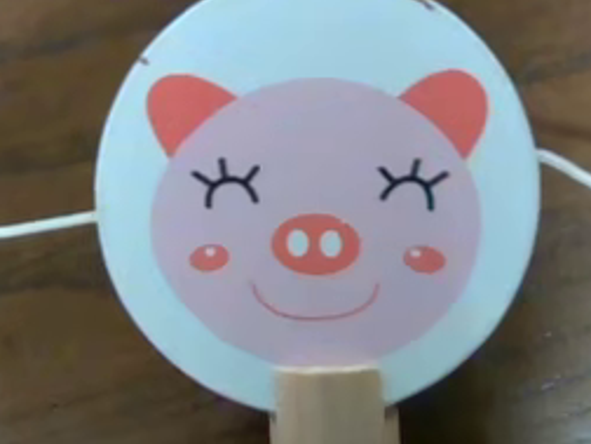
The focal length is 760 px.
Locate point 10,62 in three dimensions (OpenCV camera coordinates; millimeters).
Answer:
(-36, -20, 98)

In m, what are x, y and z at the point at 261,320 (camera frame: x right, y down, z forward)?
(-0.004, 0.011, 0.085)

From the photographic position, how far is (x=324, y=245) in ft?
0.273

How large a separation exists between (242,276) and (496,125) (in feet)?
0.105

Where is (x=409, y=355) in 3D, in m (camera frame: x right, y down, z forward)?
(0.013, 0.015, 0.083)

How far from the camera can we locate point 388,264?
0.082 m

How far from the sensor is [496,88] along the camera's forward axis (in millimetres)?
81

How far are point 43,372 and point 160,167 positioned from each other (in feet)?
0.113

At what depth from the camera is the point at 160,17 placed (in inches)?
3.77

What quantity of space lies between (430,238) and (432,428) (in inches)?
1.10

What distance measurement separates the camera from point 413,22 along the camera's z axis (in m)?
0.082

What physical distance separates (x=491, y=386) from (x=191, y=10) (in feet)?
0.189

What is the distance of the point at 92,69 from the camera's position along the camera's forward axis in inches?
3.83

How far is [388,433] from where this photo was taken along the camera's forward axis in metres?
0.085

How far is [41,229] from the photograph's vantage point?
9.9 cm

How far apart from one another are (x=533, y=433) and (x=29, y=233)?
0.069 m

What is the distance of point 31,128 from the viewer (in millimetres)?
99
